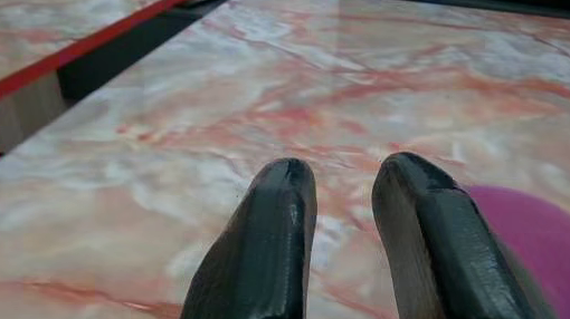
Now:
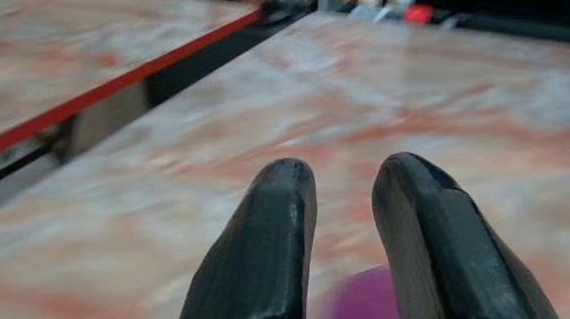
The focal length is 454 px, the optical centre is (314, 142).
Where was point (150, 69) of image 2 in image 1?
[90, 44]
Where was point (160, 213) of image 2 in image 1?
[151, 183]
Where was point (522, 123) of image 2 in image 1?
[481, 77]
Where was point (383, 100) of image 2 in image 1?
[349, 63]
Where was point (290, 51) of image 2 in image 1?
[240, 22]
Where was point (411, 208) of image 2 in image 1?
on the gripper
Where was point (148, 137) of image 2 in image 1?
[111, 110]
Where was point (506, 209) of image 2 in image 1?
[492, 151]
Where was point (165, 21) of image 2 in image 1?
out of view
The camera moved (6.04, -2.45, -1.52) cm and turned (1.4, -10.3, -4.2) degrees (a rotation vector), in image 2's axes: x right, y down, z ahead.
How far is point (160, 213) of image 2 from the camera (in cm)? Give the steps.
Same point in image 1: (151, 183)
Lens distortion: small
With the camera's turn undone = (151, 183) rotated by (-1.4, 10.3, 4.2) degrees = (235, 183)
Shift in x = 235 - 160 = 75 px
Pixels from centre = 235 - 314 = -79 px
Depth = (focal length × move right - pixels from centre × move ahead) / shift = (454 × 6.04 - (-79) × (-1.52)) / 75 = (2742.16 - 120.08) / 75 = 2622.08 / 75 = 35.0 cm
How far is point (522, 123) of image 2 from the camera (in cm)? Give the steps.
Same point in image 1: (481, 77)
Lens distortion: small
With the camera's turn undone = (481, 77) rotated by (-1.4, 10.3, 4.2) degrees = (585, 100)
Shift in x = 585 - 522 = 63 px
Pixels from centre = 585 - 314 = 271 px
Depth = (focal length × move right - pixels from centre × move ahead) / shift = (454 × 6.04 - 271 × (-1.52)) / 63 = (2742.16 - (-411.92)) / 63 = 3154.08 / 63 = 50.1 cm
